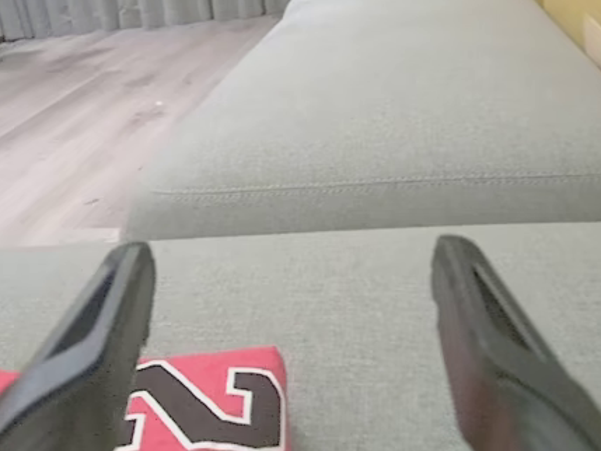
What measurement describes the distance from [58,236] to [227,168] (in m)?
0.858

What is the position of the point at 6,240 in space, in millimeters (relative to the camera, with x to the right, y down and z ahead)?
(-627, 31, 1448)

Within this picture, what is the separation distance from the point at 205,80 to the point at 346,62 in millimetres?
1693

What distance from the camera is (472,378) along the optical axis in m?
0.087

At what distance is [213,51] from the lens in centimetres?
301.6

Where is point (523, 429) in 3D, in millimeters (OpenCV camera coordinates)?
(24, 22, 76)

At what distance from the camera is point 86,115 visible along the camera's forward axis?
89.89 inches

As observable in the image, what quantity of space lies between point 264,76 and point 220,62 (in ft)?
6.263

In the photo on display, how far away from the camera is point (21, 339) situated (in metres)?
0.376

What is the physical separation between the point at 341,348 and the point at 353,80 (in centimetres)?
55.9

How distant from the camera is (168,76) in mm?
2697

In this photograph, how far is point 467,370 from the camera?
89 millimetres

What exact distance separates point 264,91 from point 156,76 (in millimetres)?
1990

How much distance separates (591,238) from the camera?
1.418 feet

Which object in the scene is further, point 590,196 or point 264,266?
point 590,196

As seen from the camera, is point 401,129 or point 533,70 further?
point 533,70

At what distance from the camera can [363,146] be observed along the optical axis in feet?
2.247

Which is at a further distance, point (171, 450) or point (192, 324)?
point (192, 324)

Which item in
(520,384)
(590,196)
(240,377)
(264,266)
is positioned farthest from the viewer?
(590,196)

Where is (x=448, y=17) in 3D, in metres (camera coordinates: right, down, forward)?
(0.250, -0.353, 1.160)

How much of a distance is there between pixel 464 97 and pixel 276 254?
389mm

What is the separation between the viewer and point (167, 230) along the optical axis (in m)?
0.684

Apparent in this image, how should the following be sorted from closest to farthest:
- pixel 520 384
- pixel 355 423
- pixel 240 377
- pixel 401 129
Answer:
pixel 520 384
pixel 240 377
pixel 355 423
pixel 401 129
